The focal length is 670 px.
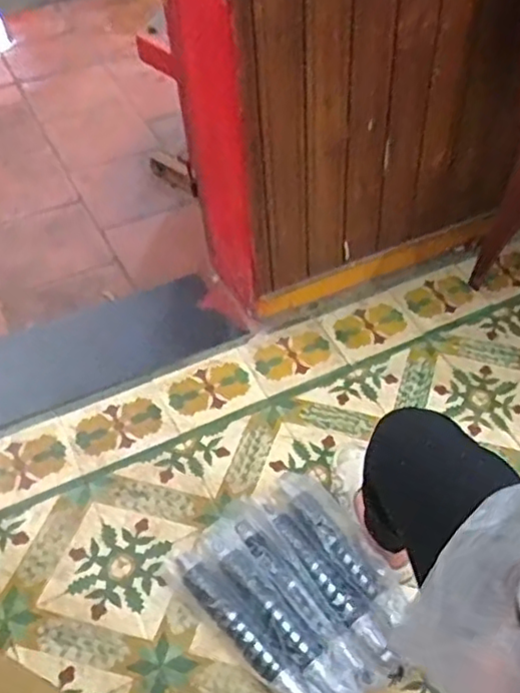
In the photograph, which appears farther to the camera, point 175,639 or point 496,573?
point 175,639

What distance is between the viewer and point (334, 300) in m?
1.56

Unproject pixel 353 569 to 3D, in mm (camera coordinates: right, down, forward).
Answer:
(157, 381, 1097)

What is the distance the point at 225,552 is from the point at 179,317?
64.2cm

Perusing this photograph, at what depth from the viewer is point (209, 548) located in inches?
45.66

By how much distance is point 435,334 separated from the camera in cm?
151.0

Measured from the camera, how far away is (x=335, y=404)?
4.553ft

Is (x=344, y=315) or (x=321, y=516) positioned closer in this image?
(x=321, y=516)

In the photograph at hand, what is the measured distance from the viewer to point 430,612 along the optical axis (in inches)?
9.39

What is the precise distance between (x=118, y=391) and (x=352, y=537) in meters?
0.62

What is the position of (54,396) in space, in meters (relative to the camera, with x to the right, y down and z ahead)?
(-0.433, 0.112, 1.491)

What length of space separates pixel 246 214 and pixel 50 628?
0.84 metres

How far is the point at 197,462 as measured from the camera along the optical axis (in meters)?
1.34

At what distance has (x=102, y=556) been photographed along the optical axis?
3.991 ft

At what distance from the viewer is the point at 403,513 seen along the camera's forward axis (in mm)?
700

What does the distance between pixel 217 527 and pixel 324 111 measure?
30.84 inches

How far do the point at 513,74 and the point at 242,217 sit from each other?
1.855 ft

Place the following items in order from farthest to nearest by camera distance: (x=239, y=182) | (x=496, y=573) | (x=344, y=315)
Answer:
(x=344, y=315) → (x=239, y=182) → (x=496, y=573)

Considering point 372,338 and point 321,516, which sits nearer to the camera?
point 321,516

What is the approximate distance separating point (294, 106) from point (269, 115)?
51mm

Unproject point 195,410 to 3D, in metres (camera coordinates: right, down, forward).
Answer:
(-0.132, 0.136, 1.418)

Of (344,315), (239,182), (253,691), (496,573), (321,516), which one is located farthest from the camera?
(344,315)

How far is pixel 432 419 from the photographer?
0.73 meters
